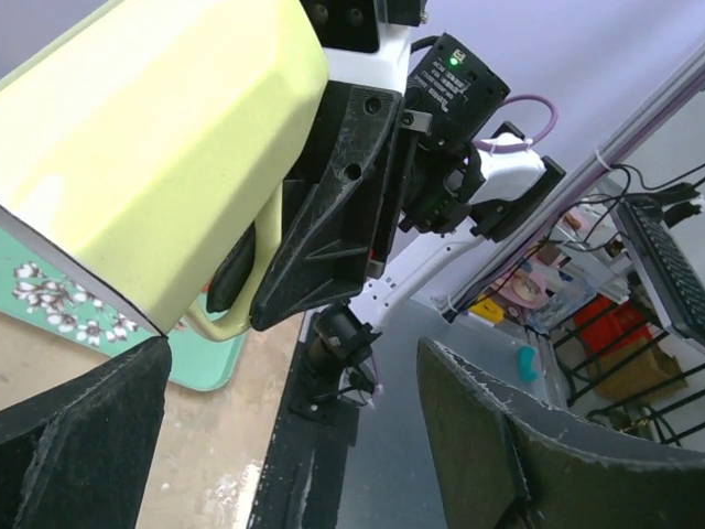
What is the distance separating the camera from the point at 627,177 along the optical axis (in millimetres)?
845

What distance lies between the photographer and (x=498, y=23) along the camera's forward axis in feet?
2.31

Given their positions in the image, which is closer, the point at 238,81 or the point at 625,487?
the point at 625,487

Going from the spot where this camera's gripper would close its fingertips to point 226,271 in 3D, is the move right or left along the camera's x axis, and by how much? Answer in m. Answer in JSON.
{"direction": "left", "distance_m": 0.033}

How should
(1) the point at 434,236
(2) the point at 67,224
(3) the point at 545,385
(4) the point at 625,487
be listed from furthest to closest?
(3) the point at 545,385, (1) the point at 434,236, (2) the point at 67,224, (4) the point at 625,487

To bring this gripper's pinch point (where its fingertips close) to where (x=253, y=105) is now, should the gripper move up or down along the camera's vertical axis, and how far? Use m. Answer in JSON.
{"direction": "up", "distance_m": 0.073}

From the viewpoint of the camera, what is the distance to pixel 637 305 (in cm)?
194.9

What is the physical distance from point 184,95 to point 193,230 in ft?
0.12

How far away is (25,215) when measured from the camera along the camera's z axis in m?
0.10

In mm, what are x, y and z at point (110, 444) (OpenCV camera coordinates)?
(-53, 39, 99)

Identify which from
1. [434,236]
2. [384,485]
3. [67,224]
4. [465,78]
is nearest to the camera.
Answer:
[67,224]

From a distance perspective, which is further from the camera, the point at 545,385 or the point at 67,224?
the point at 545,385

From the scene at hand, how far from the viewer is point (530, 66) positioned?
73.8 cm

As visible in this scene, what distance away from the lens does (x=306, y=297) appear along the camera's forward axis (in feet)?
0.71

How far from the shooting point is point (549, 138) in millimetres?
805

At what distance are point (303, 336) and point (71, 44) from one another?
68.7 centimetres

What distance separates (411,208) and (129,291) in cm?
27.4

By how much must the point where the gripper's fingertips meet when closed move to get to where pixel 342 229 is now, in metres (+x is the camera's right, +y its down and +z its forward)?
(0.013, -0.042, 0.086)

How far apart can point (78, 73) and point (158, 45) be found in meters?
0.02

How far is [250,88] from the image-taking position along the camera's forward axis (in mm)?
138

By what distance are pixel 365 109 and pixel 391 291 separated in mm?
440

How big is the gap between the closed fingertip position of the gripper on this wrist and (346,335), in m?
0.52

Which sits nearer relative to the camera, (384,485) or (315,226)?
(315,226)

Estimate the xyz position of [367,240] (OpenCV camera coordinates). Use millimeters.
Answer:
(7, -12, 237)

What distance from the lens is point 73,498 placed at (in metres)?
0.08

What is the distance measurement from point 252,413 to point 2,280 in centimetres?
37.6

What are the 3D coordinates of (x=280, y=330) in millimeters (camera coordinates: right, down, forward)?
(-120, 108, 771)
